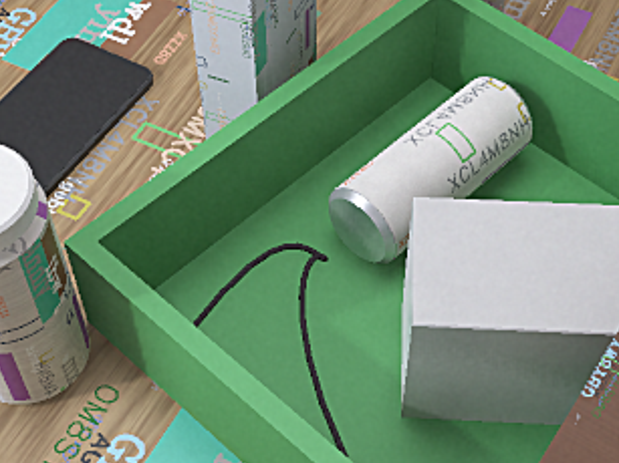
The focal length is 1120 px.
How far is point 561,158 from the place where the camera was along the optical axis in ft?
2.352

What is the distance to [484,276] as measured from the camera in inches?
21.69

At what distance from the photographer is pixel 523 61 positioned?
0.692 meters

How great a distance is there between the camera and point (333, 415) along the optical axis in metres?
0.606

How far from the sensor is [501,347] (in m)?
0.544

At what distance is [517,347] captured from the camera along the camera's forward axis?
543mm

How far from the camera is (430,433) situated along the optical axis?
59.8 cm

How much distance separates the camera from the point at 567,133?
0.700m
